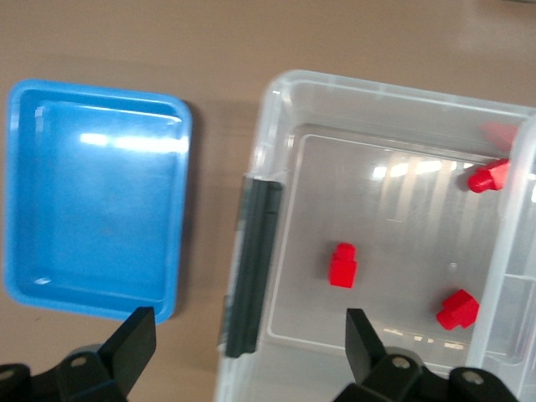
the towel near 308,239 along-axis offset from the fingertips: towel not found
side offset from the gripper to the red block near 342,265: right by 0.11 metres
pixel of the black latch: 252,268
